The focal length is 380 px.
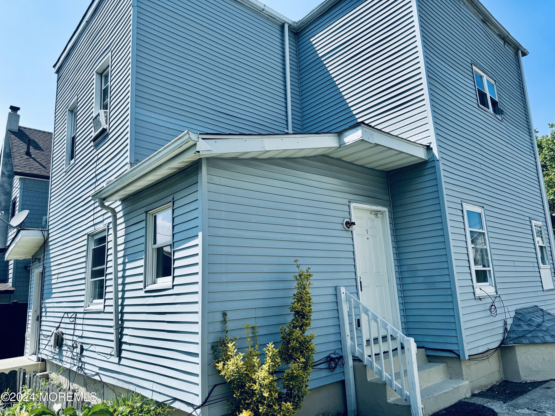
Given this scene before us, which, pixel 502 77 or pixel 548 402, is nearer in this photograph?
pixel 548 402

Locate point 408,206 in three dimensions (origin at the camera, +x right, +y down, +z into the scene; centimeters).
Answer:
(241, -3, 691)

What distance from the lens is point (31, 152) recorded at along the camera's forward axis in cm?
1391

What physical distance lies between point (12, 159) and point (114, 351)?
1043 centimetres

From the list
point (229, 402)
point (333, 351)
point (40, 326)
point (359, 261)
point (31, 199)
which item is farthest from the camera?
point (31, 199)

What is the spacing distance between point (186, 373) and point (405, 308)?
13.5 feet

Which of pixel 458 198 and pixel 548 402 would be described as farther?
pixel 458 198

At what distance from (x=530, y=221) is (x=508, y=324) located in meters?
3.25

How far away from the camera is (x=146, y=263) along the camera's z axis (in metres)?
5.53

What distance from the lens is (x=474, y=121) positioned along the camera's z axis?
8.16 metres

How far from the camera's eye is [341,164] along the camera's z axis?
634 cm

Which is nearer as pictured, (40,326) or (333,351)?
(333,351)

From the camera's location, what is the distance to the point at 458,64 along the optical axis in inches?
318

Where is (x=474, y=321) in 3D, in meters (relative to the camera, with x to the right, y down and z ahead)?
(3.33, 1.93, 6.39)

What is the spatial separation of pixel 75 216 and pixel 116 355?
3753 mm

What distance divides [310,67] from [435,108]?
3.65 meters

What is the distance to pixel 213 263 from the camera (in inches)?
174

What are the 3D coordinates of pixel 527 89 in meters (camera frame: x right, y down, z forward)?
(7.11, -3.38, 10.71)

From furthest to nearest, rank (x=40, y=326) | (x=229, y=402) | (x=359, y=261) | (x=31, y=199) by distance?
(x=31, y=199) → (x=40, y=326) → (x=359, y=261) → (x=229, y=402)

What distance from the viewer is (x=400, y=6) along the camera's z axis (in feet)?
24.4

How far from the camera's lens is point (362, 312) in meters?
5.53

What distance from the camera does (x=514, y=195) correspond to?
8.98m

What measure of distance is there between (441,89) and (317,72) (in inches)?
120
